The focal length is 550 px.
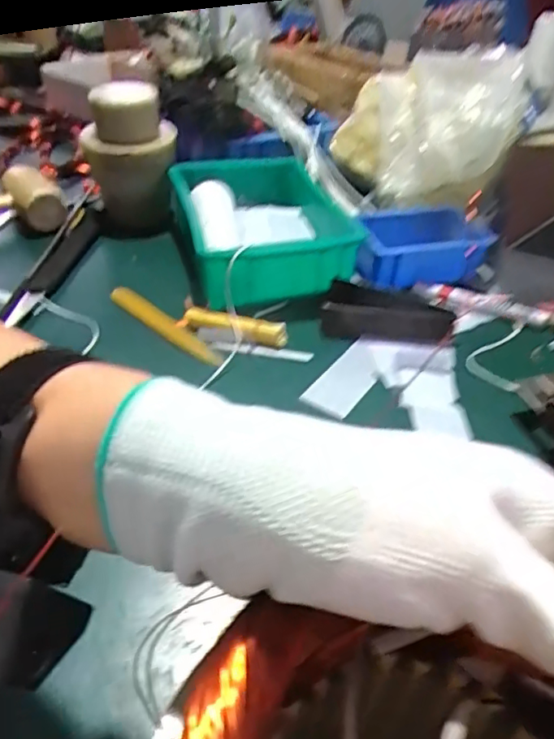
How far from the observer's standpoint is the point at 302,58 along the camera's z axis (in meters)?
0.882

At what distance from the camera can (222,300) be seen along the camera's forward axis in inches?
21.69

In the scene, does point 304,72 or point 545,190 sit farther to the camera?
point 304,72

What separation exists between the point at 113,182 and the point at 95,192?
67 millimetres

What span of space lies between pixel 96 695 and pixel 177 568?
183mm

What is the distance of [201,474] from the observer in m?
0.148

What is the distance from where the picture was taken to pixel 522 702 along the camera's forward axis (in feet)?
0.557

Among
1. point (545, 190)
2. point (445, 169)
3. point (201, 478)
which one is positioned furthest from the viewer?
point (445, 169)

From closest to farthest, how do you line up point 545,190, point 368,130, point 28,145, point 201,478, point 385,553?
point 385,553 < point 201,478 < point 545,190 < point 368,130 < point 28,145

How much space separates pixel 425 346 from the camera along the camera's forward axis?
535 millimetres

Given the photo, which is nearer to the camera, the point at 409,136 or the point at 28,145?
the point at 409,136

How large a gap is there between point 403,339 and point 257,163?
30.3 centimetres

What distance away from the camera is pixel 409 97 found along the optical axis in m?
0.670

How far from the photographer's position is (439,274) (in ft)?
1.996

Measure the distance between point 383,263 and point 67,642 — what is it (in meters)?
0.483

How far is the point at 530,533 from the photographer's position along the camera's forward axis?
0.148m

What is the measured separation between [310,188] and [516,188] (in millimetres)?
275

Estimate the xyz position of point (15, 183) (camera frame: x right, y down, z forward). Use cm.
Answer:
(-29.9, -21.3, 63.2)

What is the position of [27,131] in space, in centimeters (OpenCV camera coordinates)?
(-35.9, -34.3, 79.4)

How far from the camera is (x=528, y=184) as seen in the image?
559mm

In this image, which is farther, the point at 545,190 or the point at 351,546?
the point at 545,190

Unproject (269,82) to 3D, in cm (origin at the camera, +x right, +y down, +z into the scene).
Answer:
(-1.2, -42.9, 82.4)

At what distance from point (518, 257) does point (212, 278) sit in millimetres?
338
